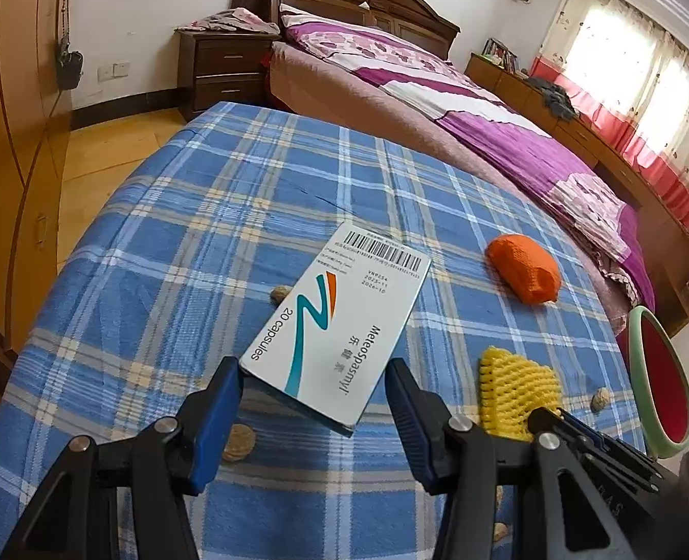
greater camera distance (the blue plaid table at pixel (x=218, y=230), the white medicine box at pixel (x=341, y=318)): The blue plaid table
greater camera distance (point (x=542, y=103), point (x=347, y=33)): Point (x=542, y=103)
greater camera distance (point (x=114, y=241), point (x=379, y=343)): Point (x=114, y=241)
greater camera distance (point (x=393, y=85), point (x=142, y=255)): Point (x=393, y=85)
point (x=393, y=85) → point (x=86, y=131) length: 61.7 inches
